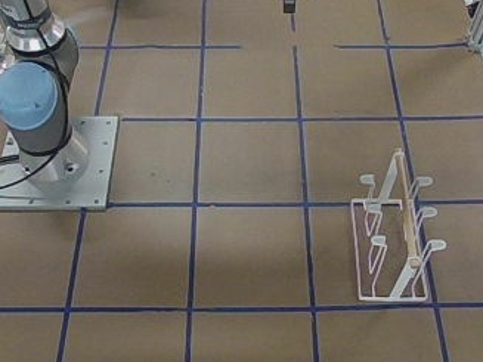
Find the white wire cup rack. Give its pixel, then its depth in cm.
(392, 256), 111.5 cm
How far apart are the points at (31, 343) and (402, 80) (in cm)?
103.6
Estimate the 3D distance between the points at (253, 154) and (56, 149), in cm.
42.5
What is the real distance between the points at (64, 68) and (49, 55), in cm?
3.7
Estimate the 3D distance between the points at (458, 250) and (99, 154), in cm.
80.3
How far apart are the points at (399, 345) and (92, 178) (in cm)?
73.2
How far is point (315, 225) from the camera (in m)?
1.147
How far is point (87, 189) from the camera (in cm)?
118.5
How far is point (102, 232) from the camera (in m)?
1.148
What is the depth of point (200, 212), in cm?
117.0
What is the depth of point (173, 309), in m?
1.060
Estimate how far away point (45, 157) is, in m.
1.131
